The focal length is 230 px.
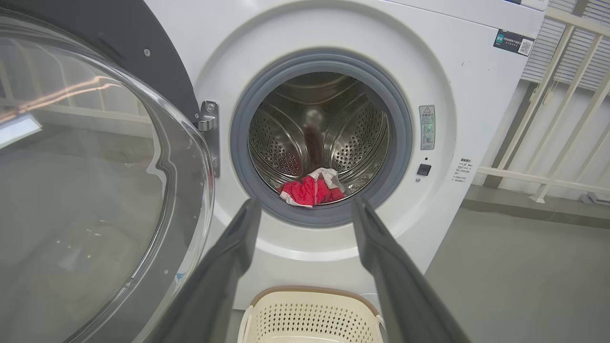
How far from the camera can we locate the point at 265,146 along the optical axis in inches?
32.08

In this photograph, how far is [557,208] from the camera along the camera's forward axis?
1.446 m

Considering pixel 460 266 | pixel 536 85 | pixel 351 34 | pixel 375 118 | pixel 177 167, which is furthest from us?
pixel 536 85

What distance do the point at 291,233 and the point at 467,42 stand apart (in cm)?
47.1

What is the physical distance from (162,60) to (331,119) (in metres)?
0.567

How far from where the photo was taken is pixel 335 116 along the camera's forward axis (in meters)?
0.764

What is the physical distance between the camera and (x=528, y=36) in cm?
34.0

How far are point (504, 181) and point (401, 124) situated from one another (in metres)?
1.761

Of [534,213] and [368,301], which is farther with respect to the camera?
[534,213]

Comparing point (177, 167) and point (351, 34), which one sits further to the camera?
point (351, 34)

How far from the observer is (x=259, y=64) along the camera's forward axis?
37.5 cm

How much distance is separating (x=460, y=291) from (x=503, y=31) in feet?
2.742

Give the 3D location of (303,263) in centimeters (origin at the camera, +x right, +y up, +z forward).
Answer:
(-0.4, -18.0, 54.1)

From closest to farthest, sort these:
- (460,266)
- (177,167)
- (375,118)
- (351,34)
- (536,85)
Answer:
(177,167)
(351,34)
(375,118)
(460,266)
(536,85)

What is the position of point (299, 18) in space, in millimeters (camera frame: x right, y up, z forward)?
(-9, 255, 345)

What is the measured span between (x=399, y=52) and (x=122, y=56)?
0.372 meters

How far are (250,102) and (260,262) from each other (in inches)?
13.65

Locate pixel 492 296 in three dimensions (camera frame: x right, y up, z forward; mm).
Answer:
(689, -403, 833)

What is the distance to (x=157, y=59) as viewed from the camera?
261 millimetres

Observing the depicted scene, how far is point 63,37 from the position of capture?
0.171 m

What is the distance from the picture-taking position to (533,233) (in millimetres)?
1294

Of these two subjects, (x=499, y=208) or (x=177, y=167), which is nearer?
(x=177, y=167)

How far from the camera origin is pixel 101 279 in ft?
0.871
